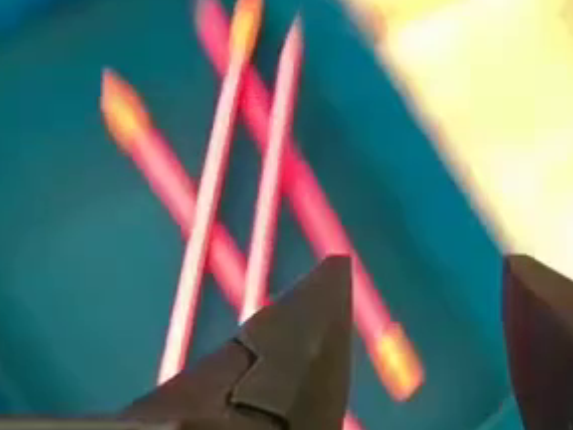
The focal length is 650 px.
1. distance from camera to point [73, 238], in mm? Reply in plain English.
From the viewpoint of this photo, point [73, 238] is 267 millimeters away.
2. What's the camera depth reading for point [455, 79], in mm? Reply in plain English.
In this image, the depth of point [455, 79] is roughly 278 millimeters.
3. Does point [318, 129] fall at a range of less than 170 millimeters from the camera?
no
4. Please compute the straight-line distance between point [73, 238] and point [403, 266]. (in mm) Reply in plain English.
The Euclidean distance from point [73, 238] to point [403, 266] measures 130 millimeters.
5. I need the actual distance from point [69, 224] to point [455, 79], not the on-screen one. (in mm) Reply in plain English.
The distance from point [69, 224] to point [455, 79] is 170 millimeters.
6. Give me the range from the camera to point [453, 284]. (in mm) Reply in plain English.
Looking through the camera, point [453, 284] is about 266 millimeters away.
7. Compute the depth of point [69, 224] in camera coordinates. (in mm) Reply in plain English.
Judging by eye, point [69, 224] is 267 millimeters from the camera.
8. How far from the camera would you say point [403, 266] is, in mm? Reply in plain English.
Point [403, 266] sits 267 millimeters from the camera.
